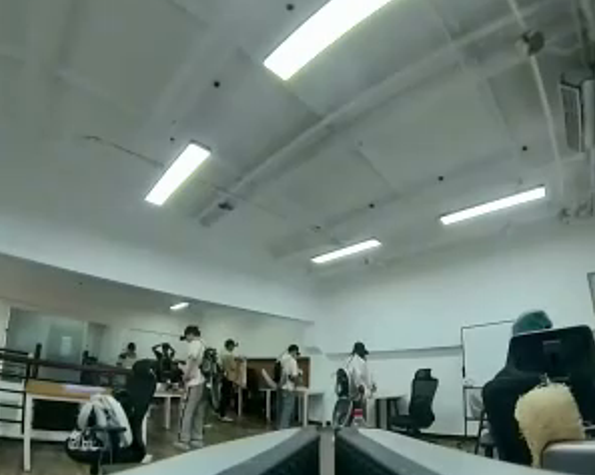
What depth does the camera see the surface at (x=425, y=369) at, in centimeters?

375.8 cm

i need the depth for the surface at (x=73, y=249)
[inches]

132.8 in

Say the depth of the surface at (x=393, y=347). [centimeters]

450.4 cm

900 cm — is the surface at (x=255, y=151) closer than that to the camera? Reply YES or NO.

YES

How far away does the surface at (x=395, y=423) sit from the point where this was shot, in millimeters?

3530 mm

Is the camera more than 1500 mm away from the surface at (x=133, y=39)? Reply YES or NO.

YES

